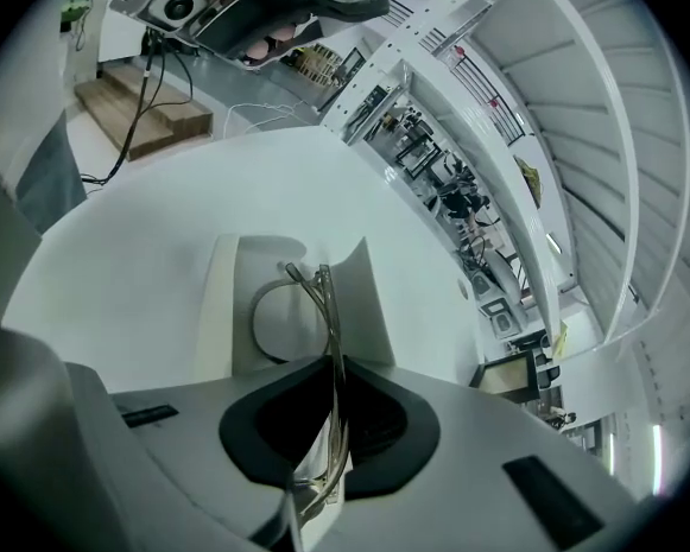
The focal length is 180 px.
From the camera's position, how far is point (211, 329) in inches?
3.04

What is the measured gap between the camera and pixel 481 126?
25.7 cm

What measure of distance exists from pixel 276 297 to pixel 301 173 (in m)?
0.163

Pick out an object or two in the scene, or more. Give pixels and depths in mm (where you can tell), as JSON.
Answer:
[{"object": "case", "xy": [223, 299], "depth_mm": 85}, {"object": "thin-framed glasses", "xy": [328, 308]}]

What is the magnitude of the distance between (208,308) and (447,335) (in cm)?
30.5

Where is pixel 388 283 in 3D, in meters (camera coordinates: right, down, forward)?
(0.054, 0.009, 0.217)

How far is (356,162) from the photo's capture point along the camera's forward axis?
12.98 inches

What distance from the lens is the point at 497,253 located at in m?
0.903

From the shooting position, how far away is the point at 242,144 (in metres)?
0.160

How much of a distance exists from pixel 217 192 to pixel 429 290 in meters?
0.307

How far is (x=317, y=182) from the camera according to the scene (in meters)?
0.216

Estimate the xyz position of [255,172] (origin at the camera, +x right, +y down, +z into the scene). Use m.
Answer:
(-0.093, -0.107, 0.157)

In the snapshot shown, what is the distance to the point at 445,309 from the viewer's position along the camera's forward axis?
0.295m

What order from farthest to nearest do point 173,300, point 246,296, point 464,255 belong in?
1. point 464,255
2. point 246,296
3. point 173,300

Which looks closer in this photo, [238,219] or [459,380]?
[238,219]

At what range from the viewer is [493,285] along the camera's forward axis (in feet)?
2.648

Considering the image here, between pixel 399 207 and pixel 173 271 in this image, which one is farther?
pixel 399 207

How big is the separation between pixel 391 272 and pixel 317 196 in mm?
134
